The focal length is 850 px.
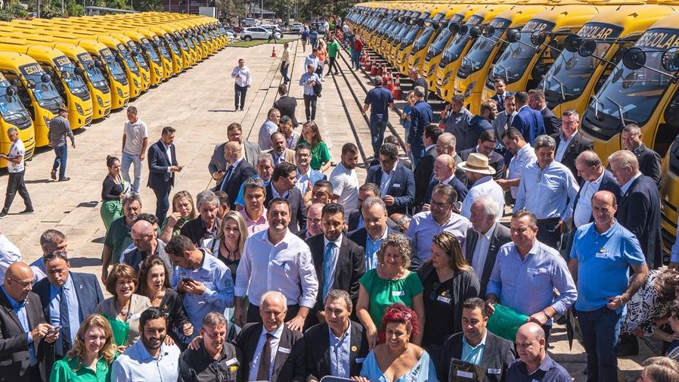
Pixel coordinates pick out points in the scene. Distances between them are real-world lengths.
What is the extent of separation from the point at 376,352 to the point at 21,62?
1724 cm

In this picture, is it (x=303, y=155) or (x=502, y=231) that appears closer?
(x=502, y=231)

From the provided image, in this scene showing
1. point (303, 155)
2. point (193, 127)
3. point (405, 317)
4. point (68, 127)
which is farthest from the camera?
point (193, 127)

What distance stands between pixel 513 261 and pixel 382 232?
3.89 feet

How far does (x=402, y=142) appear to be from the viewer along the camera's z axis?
19.4m

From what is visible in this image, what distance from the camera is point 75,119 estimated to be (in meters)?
22.7

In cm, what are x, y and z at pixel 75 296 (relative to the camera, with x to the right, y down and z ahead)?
(-202, 81, 648)

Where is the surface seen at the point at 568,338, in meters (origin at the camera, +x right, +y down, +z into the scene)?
(2.08, 1.34, 7.84)

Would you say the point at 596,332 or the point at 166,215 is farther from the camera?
the point at 166,215

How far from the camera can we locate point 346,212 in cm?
943

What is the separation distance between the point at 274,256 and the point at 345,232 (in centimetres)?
93

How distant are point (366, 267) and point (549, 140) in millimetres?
2671

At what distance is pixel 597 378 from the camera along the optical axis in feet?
22.9

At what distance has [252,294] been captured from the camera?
22.2 feet

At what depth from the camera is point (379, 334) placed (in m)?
5.81

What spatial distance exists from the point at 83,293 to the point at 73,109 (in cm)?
1703

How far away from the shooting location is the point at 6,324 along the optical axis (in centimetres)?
607

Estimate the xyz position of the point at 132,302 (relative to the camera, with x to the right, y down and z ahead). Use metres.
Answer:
(-1.52, 0.82, 6.23)

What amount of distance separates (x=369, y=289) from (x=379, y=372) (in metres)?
0.91

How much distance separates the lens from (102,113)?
24596mm

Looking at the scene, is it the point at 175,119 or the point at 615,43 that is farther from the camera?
the point at 175,119

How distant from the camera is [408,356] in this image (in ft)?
18.5

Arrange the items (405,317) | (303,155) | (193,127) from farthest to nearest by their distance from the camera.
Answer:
(193,127)
(303,155)
(405,317)
